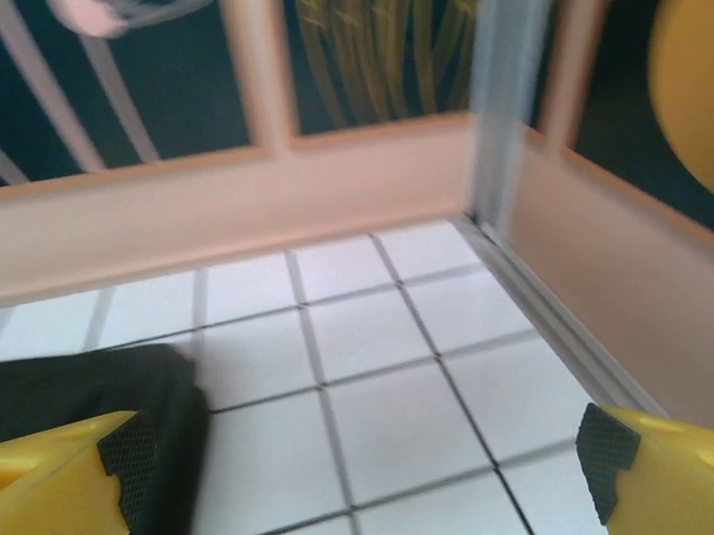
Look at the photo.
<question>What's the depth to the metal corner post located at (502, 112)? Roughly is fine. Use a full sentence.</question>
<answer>Looking through the camera, the metal corner post located at (502, 112) is about 49 centimetres away.</answer>
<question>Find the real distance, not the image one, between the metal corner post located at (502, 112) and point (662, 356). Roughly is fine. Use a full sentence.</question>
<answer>Measured point to point, the metal corner post located at (502, 112) and point (662, 356) are 29 centimetres apart.</answer>
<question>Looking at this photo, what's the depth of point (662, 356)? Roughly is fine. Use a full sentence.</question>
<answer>Relative to the camera, point (662, 356) sits at a depth of 33 centimetres.</answer>
